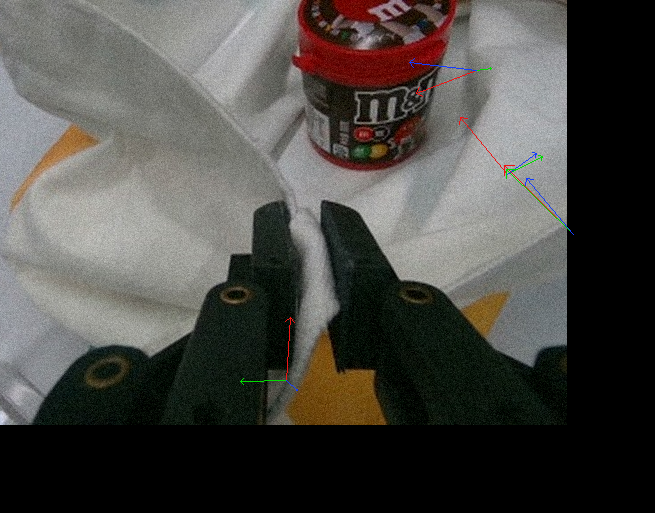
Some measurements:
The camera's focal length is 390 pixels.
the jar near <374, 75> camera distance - 6.0 inches.
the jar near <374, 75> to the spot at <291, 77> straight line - 2.9 inches.
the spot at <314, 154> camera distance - 8.4 inches.
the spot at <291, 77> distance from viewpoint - 8.5 inches.
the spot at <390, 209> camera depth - 6.5 inches.
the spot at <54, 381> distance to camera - 6.5 inches.
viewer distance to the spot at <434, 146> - 8.1 inches.
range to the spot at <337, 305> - 3.2 inches.
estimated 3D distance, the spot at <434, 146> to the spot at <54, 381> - 8.5 inches.
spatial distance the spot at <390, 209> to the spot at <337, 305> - 3.6 inches.
